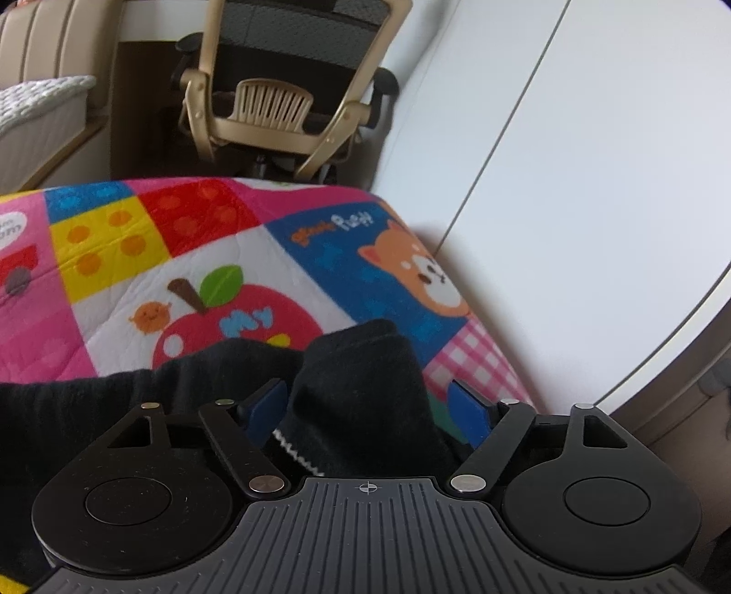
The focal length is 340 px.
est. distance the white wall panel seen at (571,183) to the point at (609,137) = 0.077 m
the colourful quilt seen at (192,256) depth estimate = 0.253 m
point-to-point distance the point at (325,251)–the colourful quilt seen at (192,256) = 0.122 m
